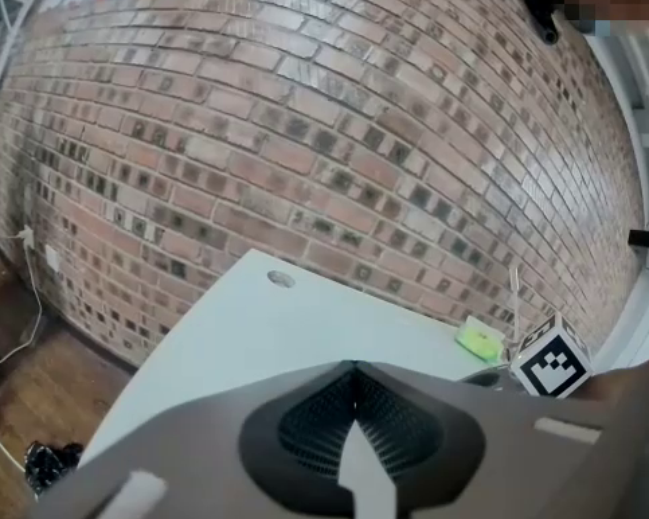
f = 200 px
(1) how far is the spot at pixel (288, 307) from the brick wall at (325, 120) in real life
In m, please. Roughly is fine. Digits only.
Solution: 0.39
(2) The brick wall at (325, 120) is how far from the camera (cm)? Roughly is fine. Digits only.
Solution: 39
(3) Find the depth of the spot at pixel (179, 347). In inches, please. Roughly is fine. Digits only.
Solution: 7
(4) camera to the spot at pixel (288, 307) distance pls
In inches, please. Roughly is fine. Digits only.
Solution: 13
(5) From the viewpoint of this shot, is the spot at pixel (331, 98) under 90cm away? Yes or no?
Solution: yes
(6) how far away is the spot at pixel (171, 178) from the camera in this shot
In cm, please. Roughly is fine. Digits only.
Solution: 42
